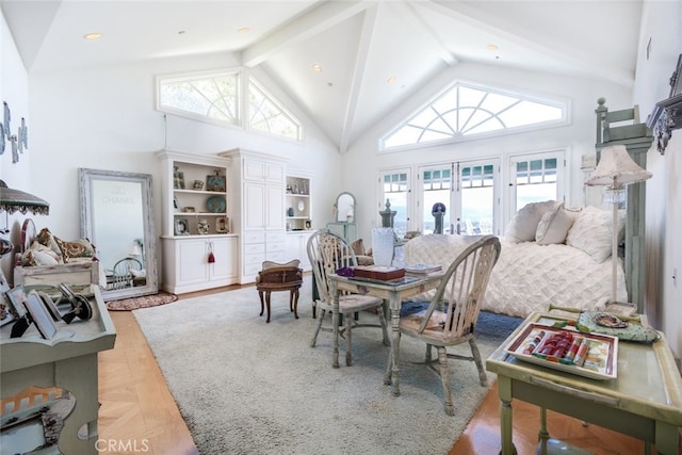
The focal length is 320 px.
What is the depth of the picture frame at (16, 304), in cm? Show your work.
Endpoints: (17, 286), (17, 318)
Real size ≈ 10.5 cm
Apparent size = 318 - 286 = 32 px
Depth = focal length * real size / apparent size = 320 * 10.5 / 32 = 105.0 cm
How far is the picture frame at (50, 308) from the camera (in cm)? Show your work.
Endpoints: (40, 291), (59, 321)
Real size ≈ 13.1 cm
Apparent size = sqrt((59 - 40)^2 + (321 - 291)^2) = 36 px
Depth = focal length * real size / apparent size = 320 * 13.1 / 36 = 116.4 cm
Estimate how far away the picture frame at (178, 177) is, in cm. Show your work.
Endpoints: (177, 166), (178, 189)
Real size ≈ 34.8 cm
Apparent size = sqrt((178 - 177)^2 + (189 - 166)^2) = 23 px
Depth = focal length * real size / apparent size = 320 * 34.8 / 23 = 484.2 cm
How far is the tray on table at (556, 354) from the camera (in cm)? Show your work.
Endpoints: (507, 347), (617, 366)
Real size ≈ 38.3 cm
Apparent size = sqrt((617 - 507)^2 + (366 - 347)^2) = 112 px
Depth = focal length * real size / apparent size = 320 * 38.3 / 112 = 109.4 cm
